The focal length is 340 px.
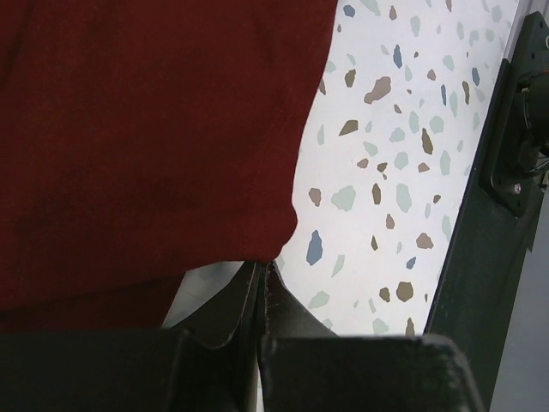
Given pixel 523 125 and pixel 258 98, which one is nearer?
pixel 258 98

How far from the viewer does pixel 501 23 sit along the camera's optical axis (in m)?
0.312

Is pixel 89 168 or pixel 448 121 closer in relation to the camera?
pixel 89 168

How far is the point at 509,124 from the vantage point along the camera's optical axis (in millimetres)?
295

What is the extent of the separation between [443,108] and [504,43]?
127 millimetres

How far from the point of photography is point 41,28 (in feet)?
0.382

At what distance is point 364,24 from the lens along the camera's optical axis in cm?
21.5

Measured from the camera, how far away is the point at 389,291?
0.228 metres

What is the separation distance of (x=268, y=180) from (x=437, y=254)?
167 millimetres

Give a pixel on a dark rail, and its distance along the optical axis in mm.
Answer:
[480,257], 285 mm

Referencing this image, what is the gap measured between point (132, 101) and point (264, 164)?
2.46 inches

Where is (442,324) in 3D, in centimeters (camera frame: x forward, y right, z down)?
(25.8, 12.6, 9.0)

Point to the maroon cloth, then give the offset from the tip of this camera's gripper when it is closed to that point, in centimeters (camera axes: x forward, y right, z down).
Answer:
[147, 128], offset (-1.2, -4.6, -5.7)

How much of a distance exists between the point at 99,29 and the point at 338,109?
0.130 meters

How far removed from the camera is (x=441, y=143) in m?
0.260

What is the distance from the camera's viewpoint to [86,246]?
123 mm

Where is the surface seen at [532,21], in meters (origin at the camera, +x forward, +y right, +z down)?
(0.327, 0.248, -0.184)

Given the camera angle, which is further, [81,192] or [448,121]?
[448,121]

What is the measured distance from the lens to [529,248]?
330 mm
